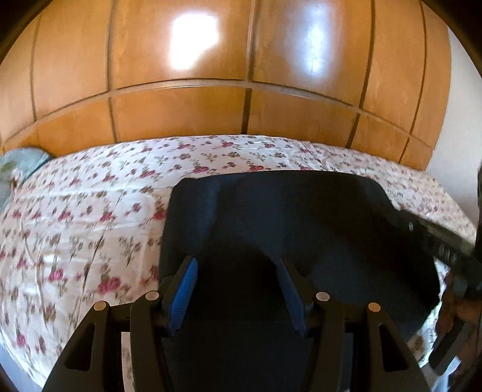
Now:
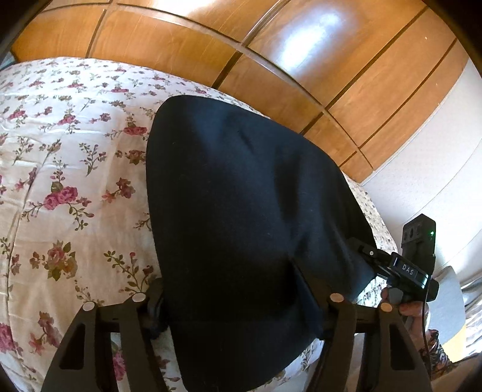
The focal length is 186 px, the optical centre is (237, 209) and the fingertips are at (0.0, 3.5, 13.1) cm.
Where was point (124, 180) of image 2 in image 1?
[155, 267]
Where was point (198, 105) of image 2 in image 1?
[195, 187]
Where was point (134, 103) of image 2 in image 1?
[161, 184]
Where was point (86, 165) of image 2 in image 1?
[125, 257]
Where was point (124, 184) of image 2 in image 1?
[155, 271]
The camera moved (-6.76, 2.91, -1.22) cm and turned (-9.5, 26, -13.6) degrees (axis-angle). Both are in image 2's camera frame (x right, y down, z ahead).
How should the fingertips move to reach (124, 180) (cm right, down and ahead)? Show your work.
Same point in image 1: (155, 267)
Lens distortion: noticeable, but triangulation still works here
With the camera's turn undone = (155, 267) rotated by (9.5, -26, 13.6) degrees = (10, 210)
Disparity in x = 10 - 124 = -114 px
Pixels from centre = 10 - 237 = -227 px
Depth = (focal length * move right - pixels from centre * move ahead) / disparity = (186 * (-6.76) - (-227) * (-1.22)) / (-114) = (-1257.36 - 276.94) / (-114) = -1534.3 / (-114) = 13.5 cm
Right of the camera: about -9.5 cm
Down from the camera: about -2.5 cm
From the fingertips = (right, down, depth) - fingertips = (-9.5, -2.5, 13.5) - (0.0, 3.5, 13.1) = (-9.5, -6.0, 0.4) cm
Between the fingers? no
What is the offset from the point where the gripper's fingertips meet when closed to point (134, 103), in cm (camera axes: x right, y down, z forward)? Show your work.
Same point in image 1: (161, 184)
Lens distortion: too large to triangulate
Depth by eye: about 20.5 cm
Right of the camera: about -14.9 cm
Down from the camera: about -15.2 cm
From the fingertips = (right, down, depth) - fingertips = (-14.9, -15.2, 20.5) - (0.0, 3.5, 13.1) = (-14.9, -18.7, 7.4) cm
Between the fingers? no
